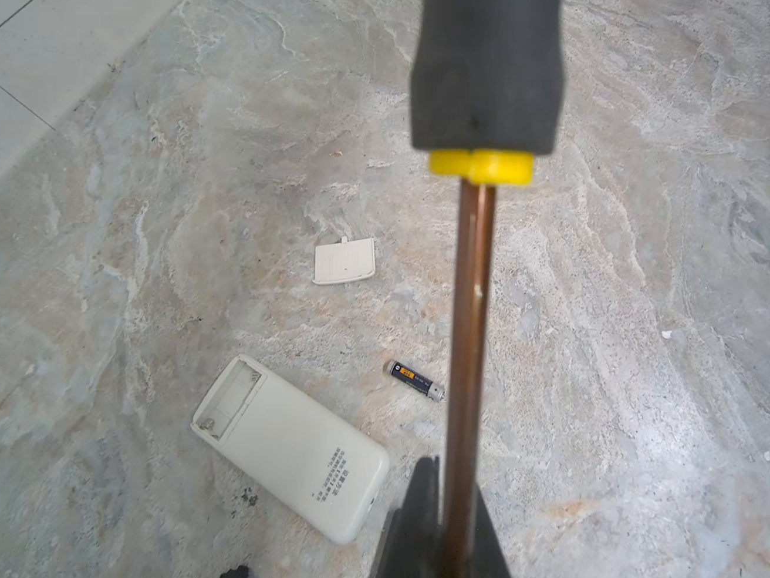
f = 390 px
Question: Compute the lateral displacement of the battery from the center of the fingertips. Reply in plain English.
Answer: With respect to the gripper tips, the lateral displacement of the battery is 2.4 centimeters to the left.

Question: From where this photo was taken, how far away is the battery? Reply in plain English.
Answer: The battery lies at roughly 27.5 centimeters from the camera.

